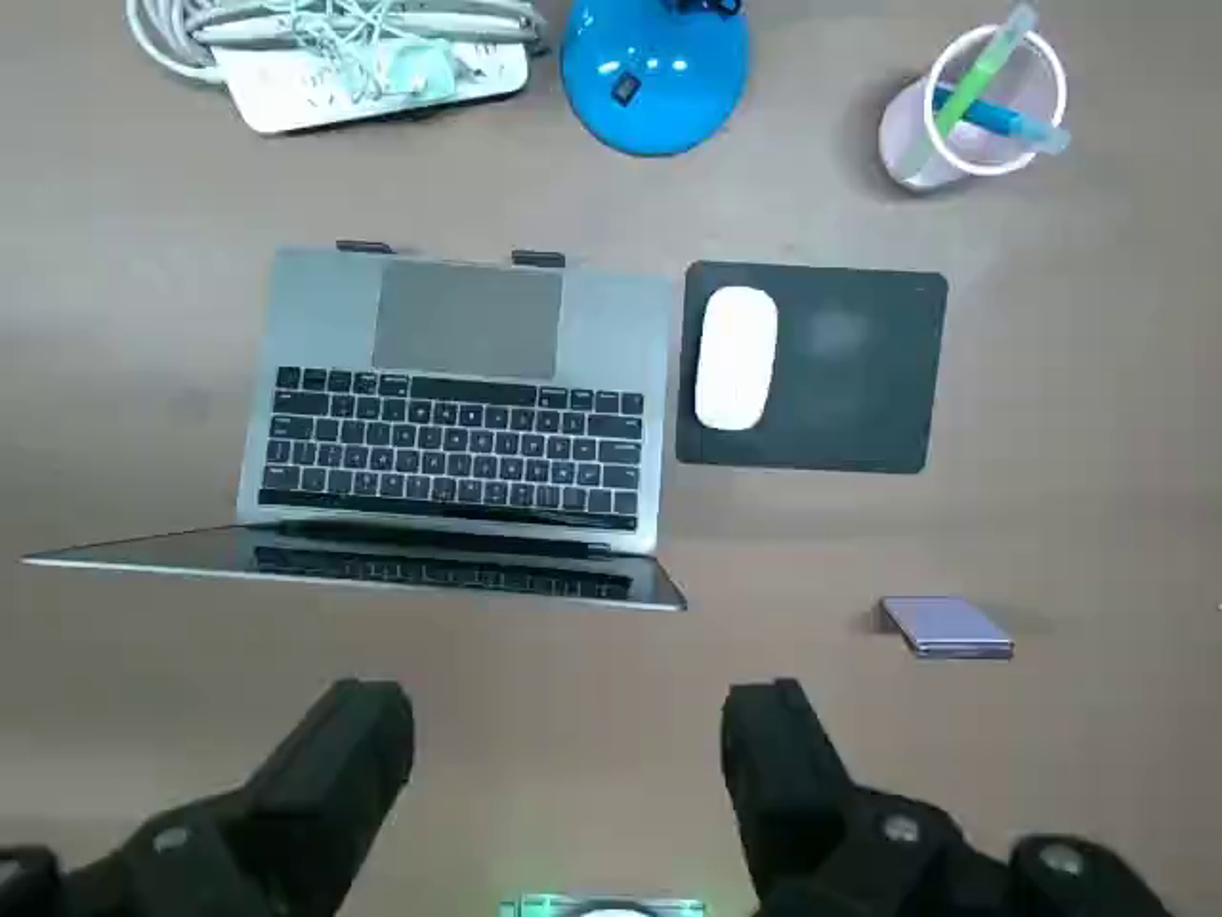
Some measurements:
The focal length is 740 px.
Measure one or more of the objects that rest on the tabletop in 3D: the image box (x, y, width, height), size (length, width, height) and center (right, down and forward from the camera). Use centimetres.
1. silver laptop: [25, 248, 660, 361]; [30.1, 19.9, 26.7]; [-11.2, -3.1, 47.9] cm

